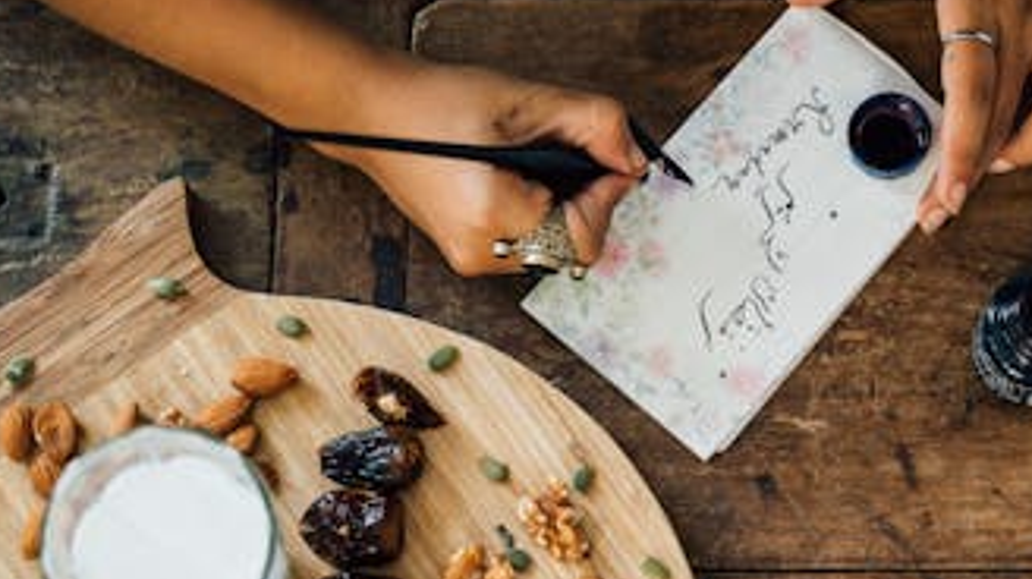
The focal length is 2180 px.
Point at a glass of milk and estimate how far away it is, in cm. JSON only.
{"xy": [168, 552], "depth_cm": 73.8}
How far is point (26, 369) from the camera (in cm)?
78.1
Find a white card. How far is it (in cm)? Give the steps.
Pixel: (744, 237)
Edges: (633, 398), (873, 45)
Size in the image = sqrt((873 - 633)**2 + (398 - 45)**2) = 427 px
Actual size ~ 15.8 cm
Depth = focal length * actual size / size in the image = 2180 * 15.8 / 427 = 80.7 cm
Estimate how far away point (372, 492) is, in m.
0.766
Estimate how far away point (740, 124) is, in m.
0.818
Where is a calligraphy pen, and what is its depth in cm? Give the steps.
Pixel: (511, 158)
Edges: (281, 130), (687, 174)
Size in the image = sqrt((687 - 281)**2 + (174 - 130)**2) = 408 px
Actual size ~ 14.6 cm
Depth = focal length * actual size / size in the image = 2180 * 14.6 / 408 = 78.0 cm
